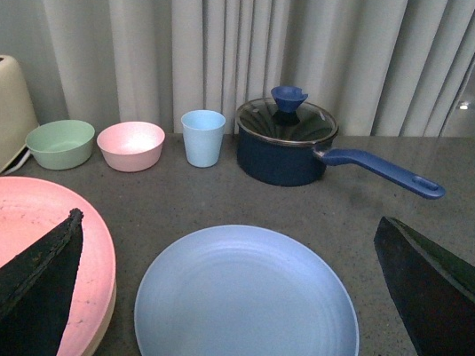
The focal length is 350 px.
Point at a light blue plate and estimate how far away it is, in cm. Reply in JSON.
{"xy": [229, 289], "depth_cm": 39.5}
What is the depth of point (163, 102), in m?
0.724
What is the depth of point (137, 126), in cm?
66.6
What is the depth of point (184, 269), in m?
0.414
